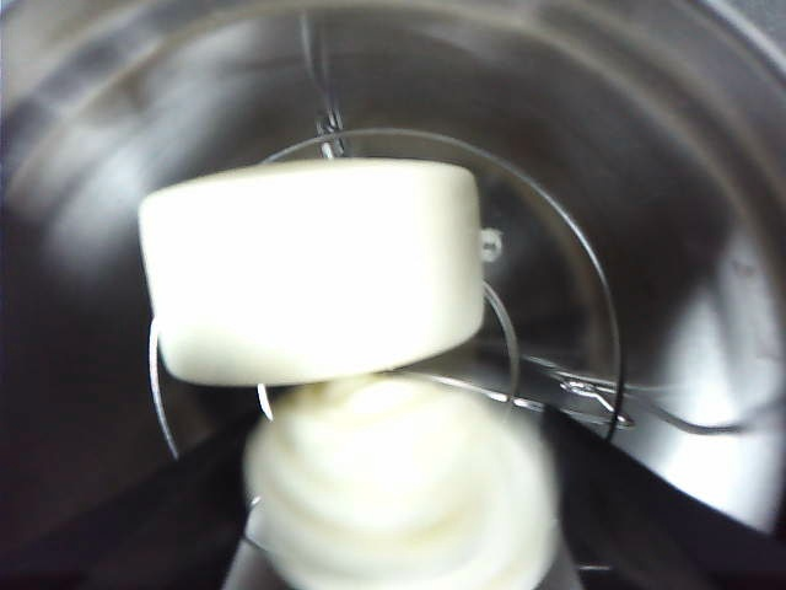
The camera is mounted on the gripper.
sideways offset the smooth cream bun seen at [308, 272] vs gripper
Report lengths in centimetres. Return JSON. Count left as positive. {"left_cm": 1.5}
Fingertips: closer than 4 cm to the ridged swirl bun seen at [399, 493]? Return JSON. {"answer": true}
